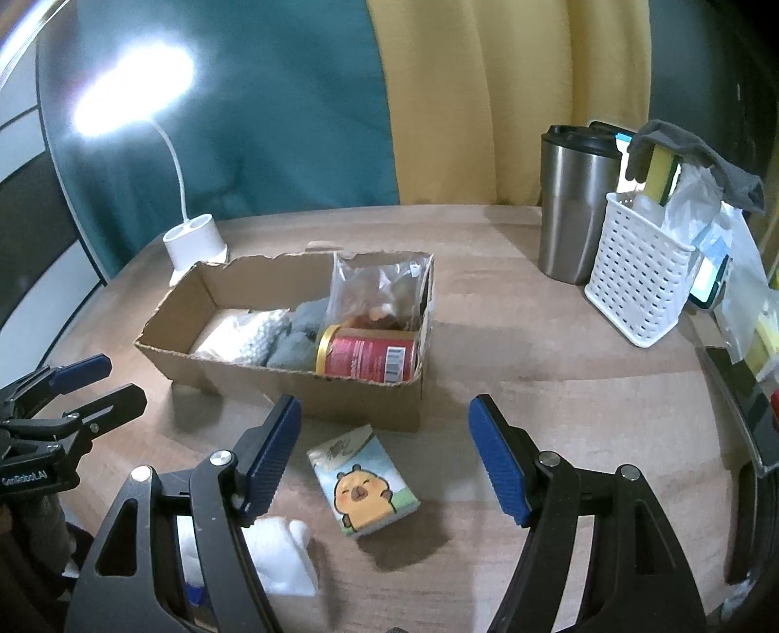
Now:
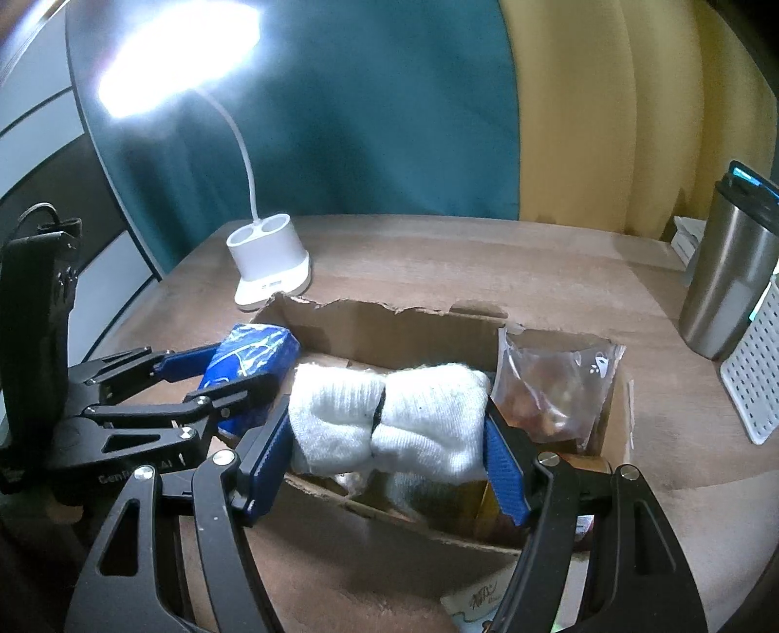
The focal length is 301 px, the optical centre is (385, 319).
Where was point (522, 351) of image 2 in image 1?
[354, 269]
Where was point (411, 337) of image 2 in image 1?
[285, 278]
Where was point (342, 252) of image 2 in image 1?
[253, 244]
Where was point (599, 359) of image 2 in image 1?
[412, 266]
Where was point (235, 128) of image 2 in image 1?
[169, 142]
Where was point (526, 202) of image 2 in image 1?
[403, 189]
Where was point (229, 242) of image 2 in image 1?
[165, 239]
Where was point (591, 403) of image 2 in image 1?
[409, 297]
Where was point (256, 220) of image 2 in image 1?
[186, 221]
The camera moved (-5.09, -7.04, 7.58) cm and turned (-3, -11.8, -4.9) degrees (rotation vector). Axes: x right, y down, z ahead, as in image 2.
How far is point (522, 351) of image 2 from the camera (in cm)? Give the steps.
Same point in image 1: (354, 269)
Lens distortion: too large to triangulate
Estimated depth ≈ 15.5 cm
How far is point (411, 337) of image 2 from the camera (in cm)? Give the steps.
Same point in image 1: (285, 278)
Lens distortion: small
Corrected for the turn = (285, 278) rotated by (3, 11.8, 4.9) degrees = (354, 258)
Parallax in y = 258 - 337 = -79 px
Pixels from centre = 258 - 319 = -61 px
Depth = (focal length · move down - pixels from centre · move ahead) / parallax = (301 · (-7.04) - (-61) · 7.58) / (-79) = (-2119.04 - (-462.38)) / (-79) = -1656.66 / (-79) = 21.0 cm
